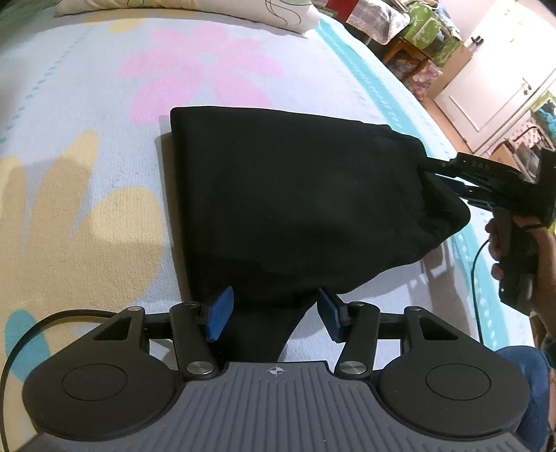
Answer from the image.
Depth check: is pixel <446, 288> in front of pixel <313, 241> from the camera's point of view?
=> no
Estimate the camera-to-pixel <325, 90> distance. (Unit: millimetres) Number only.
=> 346
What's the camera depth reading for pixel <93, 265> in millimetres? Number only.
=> 129
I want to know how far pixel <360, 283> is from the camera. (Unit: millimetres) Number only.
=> 177
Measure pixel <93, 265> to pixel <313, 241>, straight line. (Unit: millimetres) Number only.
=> 142
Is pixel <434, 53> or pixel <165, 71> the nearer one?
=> pixel <165, 71>
